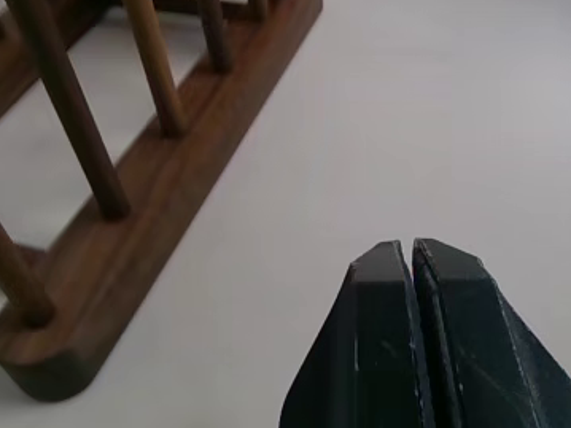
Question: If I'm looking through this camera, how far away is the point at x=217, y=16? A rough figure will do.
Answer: It's 22 cm away.

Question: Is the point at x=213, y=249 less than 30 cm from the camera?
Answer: Yep.

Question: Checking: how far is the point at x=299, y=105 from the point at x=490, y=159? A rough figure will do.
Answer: Close to 8 cm.

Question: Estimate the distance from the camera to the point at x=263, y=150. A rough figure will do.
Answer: Roughly 23 cm.

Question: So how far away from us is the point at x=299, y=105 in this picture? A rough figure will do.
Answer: Approximately 25 cm.

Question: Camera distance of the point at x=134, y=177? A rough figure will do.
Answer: Looks like 20 cm.

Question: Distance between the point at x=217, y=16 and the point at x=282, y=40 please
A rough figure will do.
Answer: About 4 cm apart.

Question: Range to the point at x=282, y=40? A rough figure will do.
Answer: Looks like 26 cm.

